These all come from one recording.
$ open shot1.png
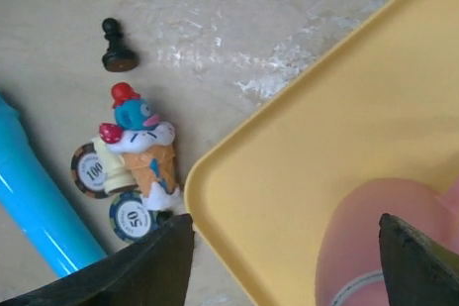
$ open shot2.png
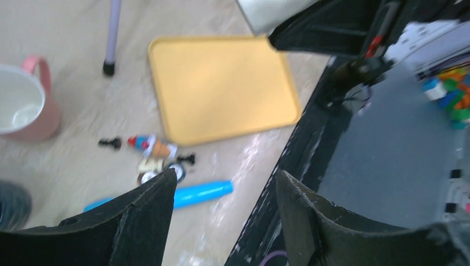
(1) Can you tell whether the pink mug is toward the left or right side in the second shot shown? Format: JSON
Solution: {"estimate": "left"}
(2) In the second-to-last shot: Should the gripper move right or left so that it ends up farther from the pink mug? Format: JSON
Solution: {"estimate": "left"}
